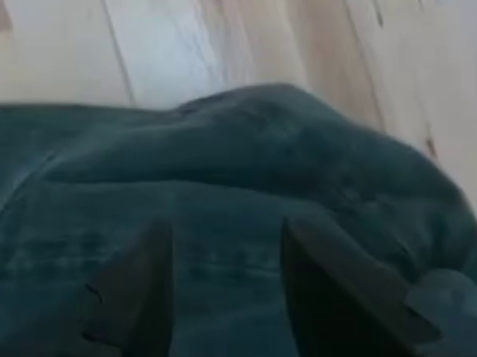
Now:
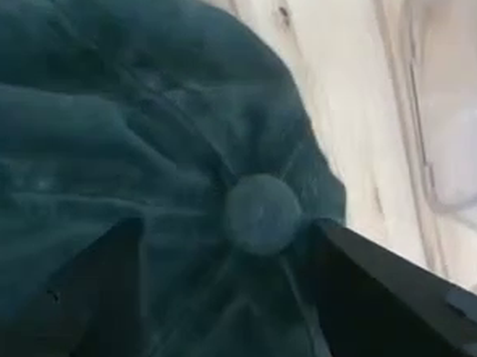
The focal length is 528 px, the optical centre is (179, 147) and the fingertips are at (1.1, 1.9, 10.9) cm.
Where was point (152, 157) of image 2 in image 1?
[356, 249]
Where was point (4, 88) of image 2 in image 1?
[248, 191]
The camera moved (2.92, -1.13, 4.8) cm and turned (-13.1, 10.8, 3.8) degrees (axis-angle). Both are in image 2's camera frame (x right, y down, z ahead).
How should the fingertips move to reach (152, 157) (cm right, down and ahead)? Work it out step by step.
Match in image 1: (356, 249)
Lens distortion: small
Without the rotation = (356, 249) rotated by (13.1, -10.8, -3.8) degrees = (251, 117)
Disparity in x = 251 − 152 = 99 px
Pixels from centre = 251 − 179 = 72 px
Depth = (focal length × move right − pixels from centre × move ahead) / disparity = (528 × 2.92 − 72 × 4.8) / 99 = (1541.76 − 345.6) / 99 = 1196.16 / 99 = 12.1 cm
Right of the camera = (x − centre x) × depth / focal length = (152 − 179) × 12.1 / 528 = -0.6 cm
Down from the camera = (y − centre y) × depth / focal length = (157 − 147) × 12.1 / 528 = 0.2 cm
Offset = (right, down, depth) − fingertips = (-0.6, 0.2, 12.1) − (1.1, 1.9, 10.9) = (-1.7, -1.7, 1.2) cm
Would closing now pinch that exact spot? no
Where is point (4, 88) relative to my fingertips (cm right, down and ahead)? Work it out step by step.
Match in image 1: (248, 191)
Lens distortion: small
Without the rotation = (248, 191) rotated by (13.1, -10.8, -3.8) degrees = (147, 68)
Disparity in x = 147 − 4 = 143 px
Pixels from centre = 147 − 179 = -32 px
Depth = (focal length × move right − pixels from centre × move ahead) / disparity = (528 × 2.92 − (-32) × 4.8) / 143 = (1541.76 − (-153.6)) / 143 = 1695.36 / 143 = 11.9 cm
Right of the camera = (x − centre x) × depth / focal length = (4 − 179) × 11.9 / 528 = -3.9 cm
Down from the camera = (y − centre y) × depth / focal length = (88 − 147) × 11.9 / 528 = -1.3 cm
Offset = (right, down, depth) − fingertips = (-3.9, -1.3, 11.9) − (1.1, 1.9, 10.9) = (-5.0, -3.2, 1.0) cm
Would closing now pinch that exact spot? no
